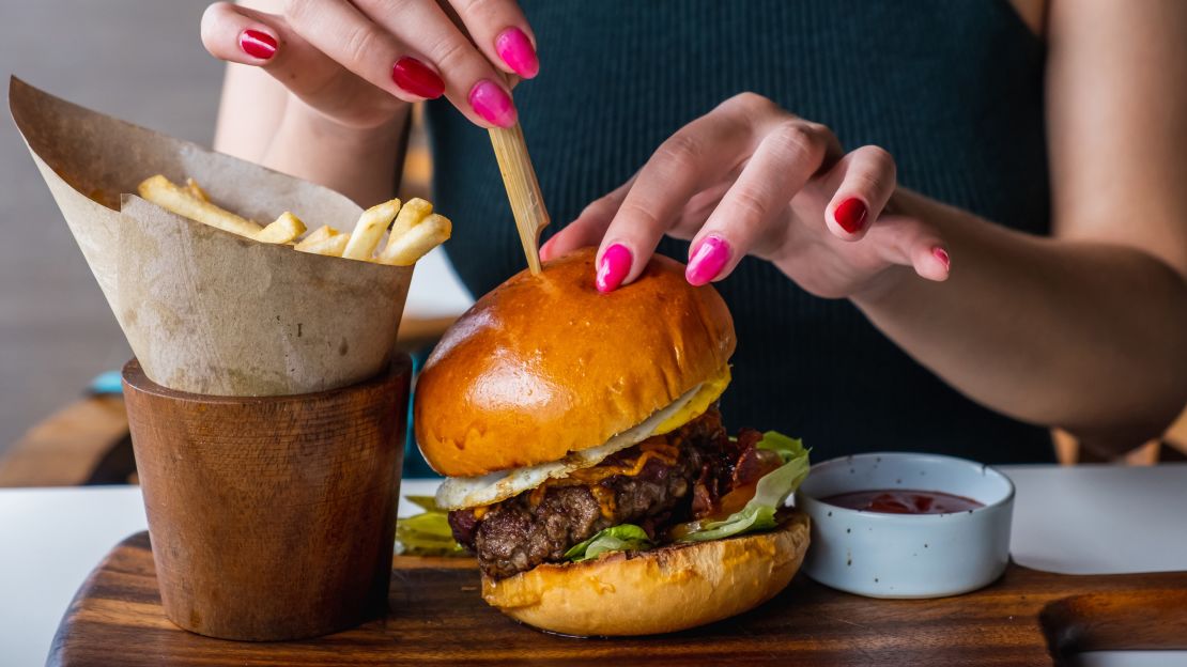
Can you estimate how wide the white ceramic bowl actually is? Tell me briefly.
Approximately 67 millimeters.
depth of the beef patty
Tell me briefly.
About 564 millimeters.
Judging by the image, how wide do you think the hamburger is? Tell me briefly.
110 millimeters wide.
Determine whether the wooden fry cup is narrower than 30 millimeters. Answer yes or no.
no
